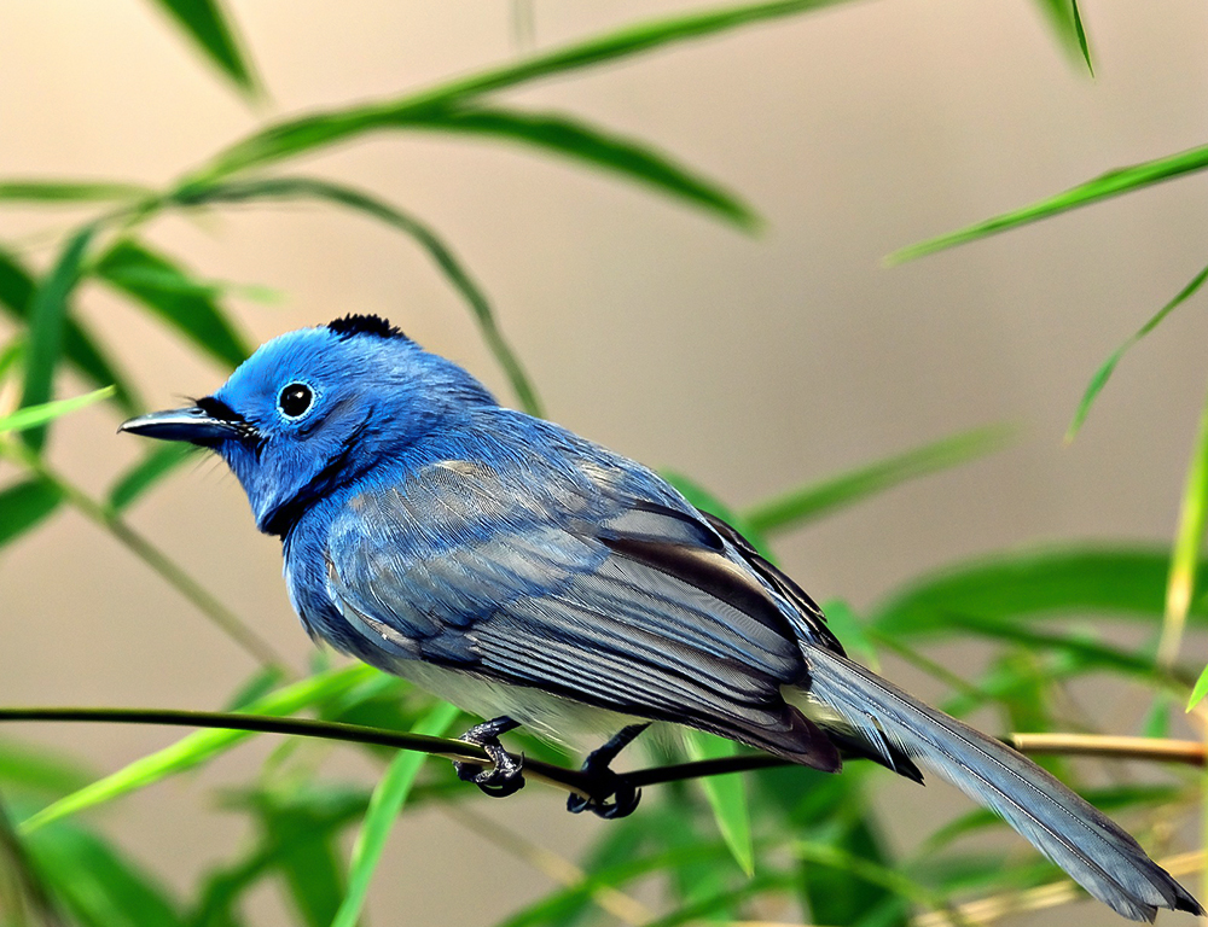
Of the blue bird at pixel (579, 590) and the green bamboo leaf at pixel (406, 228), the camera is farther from the green bamboo leaf.
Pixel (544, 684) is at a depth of 22.2 cm.
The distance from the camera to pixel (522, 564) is 22.7 cm.
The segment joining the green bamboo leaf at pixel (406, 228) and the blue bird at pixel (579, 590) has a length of 8.7 cm.
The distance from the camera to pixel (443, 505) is 23.4 cm.
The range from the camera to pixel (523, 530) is 22.8 cm.
